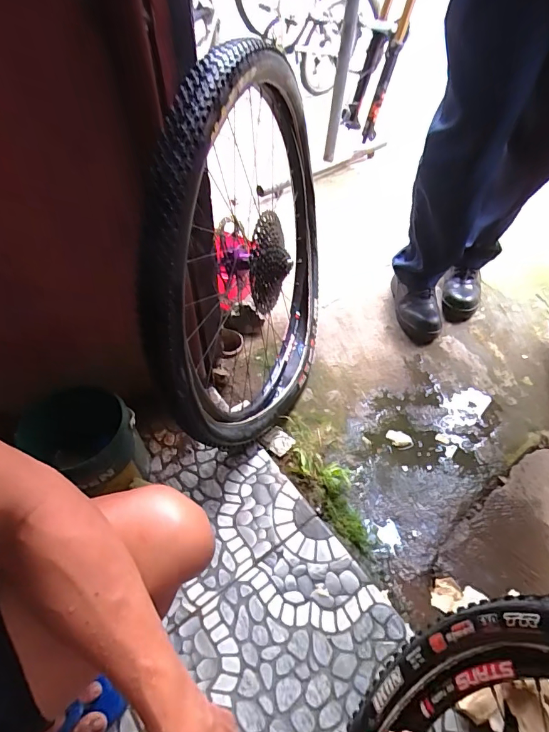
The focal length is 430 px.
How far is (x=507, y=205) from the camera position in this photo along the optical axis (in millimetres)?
1001

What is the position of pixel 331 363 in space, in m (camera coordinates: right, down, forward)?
(0.144, -0.007, 1.076)

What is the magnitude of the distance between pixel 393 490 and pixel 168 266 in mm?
628

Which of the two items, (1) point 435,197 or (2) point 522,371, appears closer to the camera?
(1) point 435,197

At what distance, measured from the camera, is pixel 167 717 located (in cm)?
33.7

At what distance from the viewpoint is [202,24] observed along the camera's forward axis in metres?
1.76

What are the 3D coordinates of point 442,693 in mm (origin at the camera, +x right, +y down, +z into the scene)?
(188, 368, 478)

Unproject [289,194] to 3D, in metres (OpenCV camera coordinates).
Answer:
(0.056, -0.630, 1.563)

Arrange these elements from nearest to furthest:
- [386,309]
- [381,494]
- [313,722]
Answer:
[313,722], [381,494], [386,309]

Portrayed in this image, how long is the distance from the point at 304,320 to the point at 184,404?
0.57m

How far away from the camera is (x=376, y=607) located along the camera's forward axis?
2.274ft

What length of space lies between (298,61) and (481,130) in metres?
1.67

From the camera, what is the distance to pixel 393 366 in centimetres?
106.9

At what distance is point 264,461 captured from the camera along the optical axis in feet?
2.80

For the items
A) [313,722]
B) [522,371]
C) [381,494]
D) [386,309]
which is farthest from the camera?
[386,309]

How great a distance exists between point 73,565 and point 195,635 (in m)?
0.42

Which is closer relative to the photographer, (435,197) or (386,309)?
(435,197)

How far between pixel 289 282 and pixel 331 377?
25.4 cm

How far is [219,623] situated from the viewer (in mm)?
680

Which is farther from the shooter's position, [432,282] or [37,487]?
[432,282]

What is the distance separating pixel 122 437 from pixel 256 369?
1.455 feet

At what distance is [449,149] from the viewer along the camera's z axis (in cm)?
87.5

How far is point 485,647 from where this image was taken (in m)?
0.44
